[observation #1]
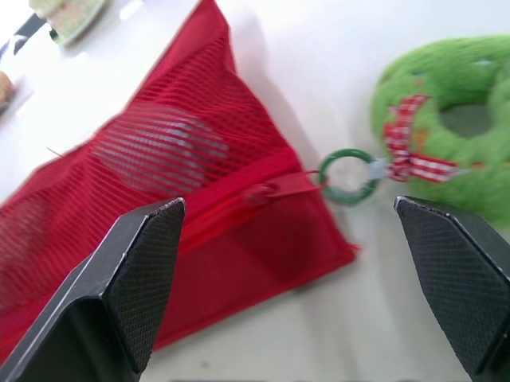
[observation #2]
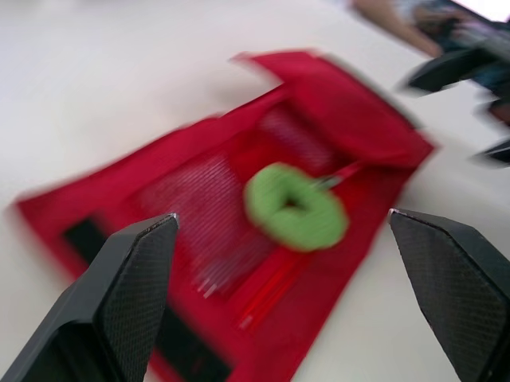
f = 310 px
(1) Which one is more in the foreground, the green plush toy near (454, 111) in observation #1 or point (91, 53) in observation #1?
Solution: the green plush toy near (454, 111) in observation #1
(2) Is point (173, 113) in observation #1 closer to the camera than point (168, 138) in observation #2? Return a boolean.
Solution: true
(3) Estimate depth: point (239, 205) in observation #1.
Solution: 12.7 centimetres
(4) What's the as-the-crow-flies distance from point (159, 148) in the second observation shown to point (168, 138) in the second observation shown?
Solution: 1.2 centimetres
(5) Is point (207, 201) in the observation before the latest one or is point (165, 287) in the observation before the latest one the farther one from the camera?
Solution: point (207, 201) in the observation before the latest one
